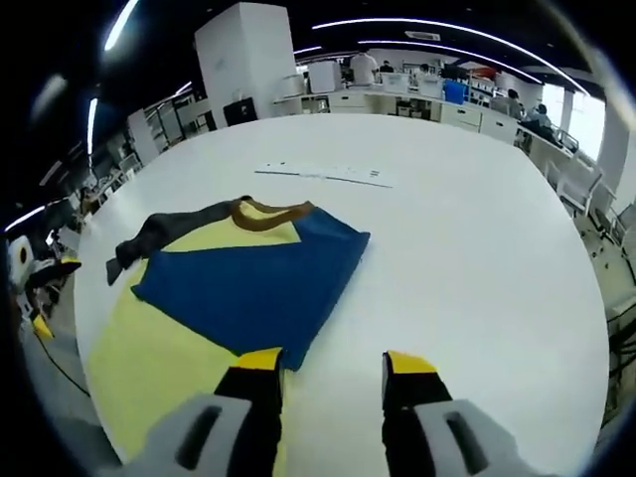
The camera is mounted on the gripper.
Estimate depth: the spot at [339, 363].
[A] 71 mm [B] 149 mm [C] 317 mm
B
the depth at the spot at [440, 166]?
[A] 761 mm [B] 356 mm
B
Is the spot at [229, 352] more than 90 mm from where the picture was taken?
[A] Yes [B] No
A
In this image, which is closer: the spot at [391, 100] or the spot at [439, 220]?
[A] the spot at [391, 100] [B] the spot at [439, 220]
B
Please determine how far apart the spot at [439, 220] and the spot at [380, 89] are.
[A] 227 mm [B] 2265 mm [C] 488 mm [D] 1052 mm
B
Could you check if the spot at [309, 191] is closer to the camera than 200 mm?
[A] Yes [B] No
B
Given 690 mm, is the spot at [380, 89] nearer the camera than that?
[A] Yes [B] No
B
